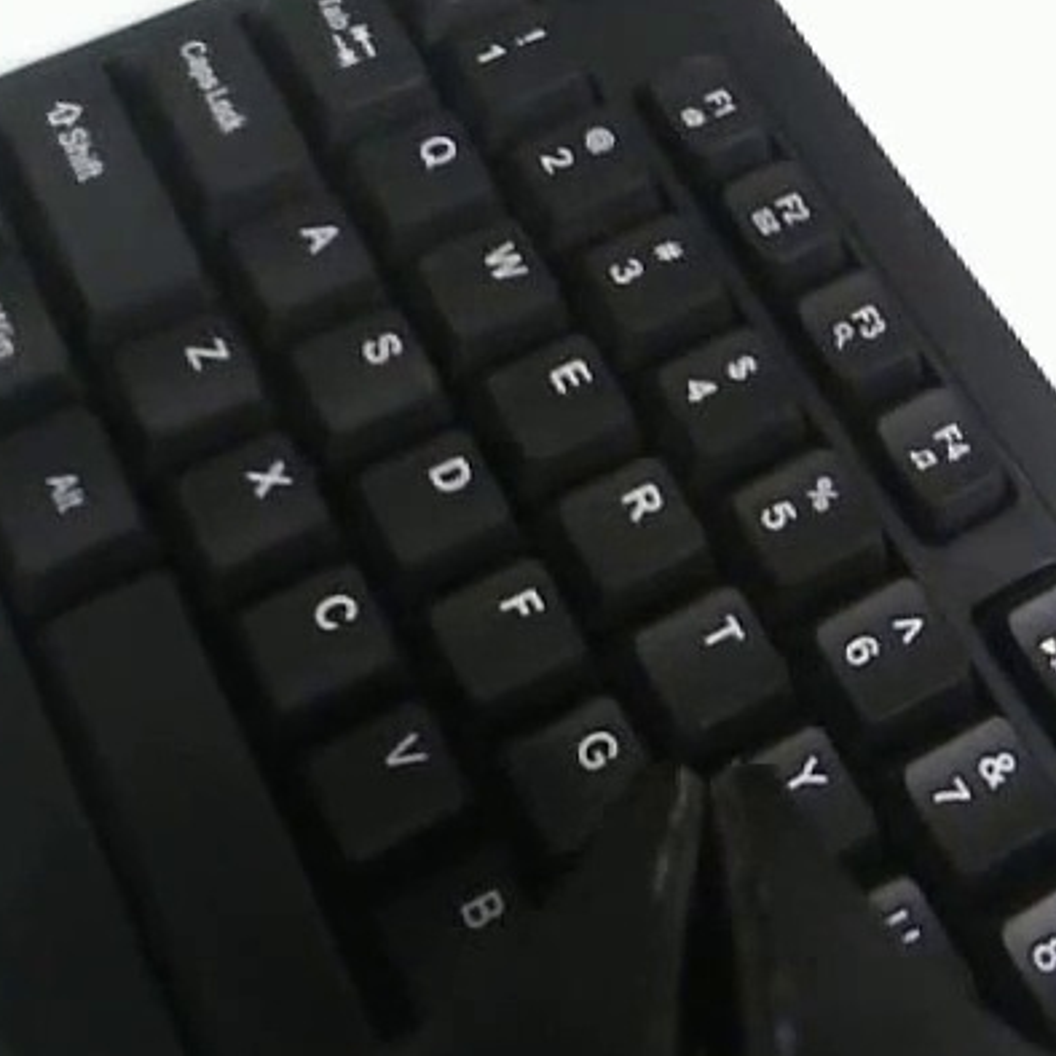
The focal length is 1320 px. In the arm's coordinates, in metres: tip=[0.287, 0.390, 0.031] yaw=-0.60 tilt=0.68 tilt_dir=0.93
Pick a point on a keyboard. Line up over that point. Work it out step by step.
Keyboard: at (416, 400)
Spot straight below the gripper: (689, 943)
Error right in the picture: about -0.034 m
Error up in the picture: about 0.063 m
Picture right, in the arm's axes = (cos(yaw), sin(yaw)) = (cos(-0.60), sin(-0.60)) = (0.825, -0.565)
Picture up, in the arm's axes = (-sin(yaw), cos(yaw)) = (0.565, 0.825)
Move = error right * picture right + error up * picture up = -0.034 * (0.825, -0.565) + 0.063 * (0.565, 0.825) = (0.008, 0.071) m
Target = tip + move = (0.287, 0.390) + (0.008, 0.071) = (0.295, 0.461) m
Distance to move = sqrt(0.008^2 + 0.071^2) = 0.071 m
Lined up before the move (within 0.02 m)? 0.071 >= 0.02, so no
